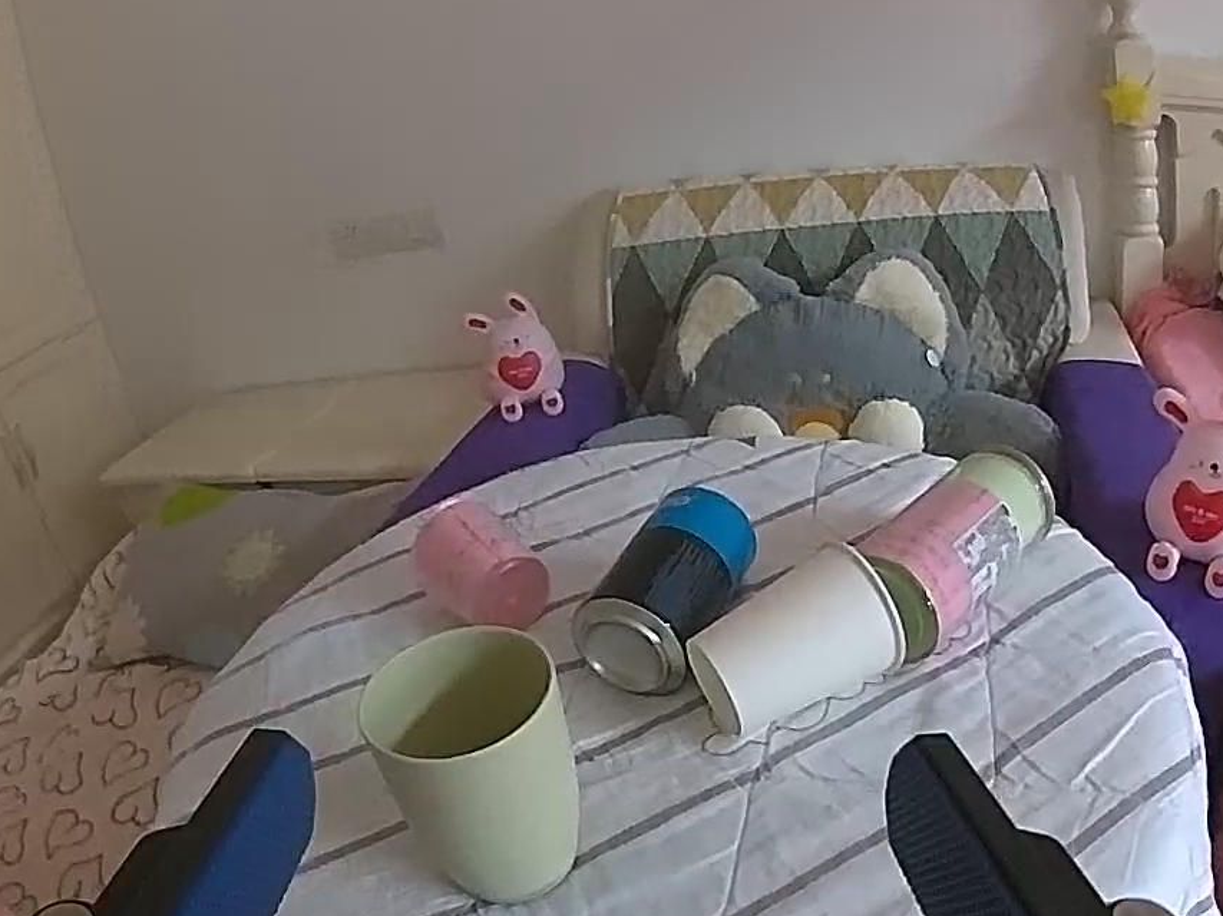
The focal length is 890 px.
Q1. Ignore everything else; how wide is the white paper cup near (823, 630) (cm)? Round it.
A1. approx. 6 cm

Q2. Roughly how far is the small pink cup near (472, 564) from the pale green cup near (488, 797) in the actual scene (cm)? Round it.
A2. approx. 21 cm

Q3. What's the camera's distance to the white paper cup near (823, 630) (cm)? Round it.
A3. approx. 40 cm

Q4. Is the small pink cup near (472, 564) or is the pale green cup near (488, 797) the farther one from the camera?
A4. the small pink cup

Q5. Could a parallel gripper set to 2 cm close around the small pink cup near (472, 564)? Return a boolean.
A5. false

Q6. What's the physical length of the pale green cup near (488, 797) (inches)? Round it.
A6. approx. 5 in

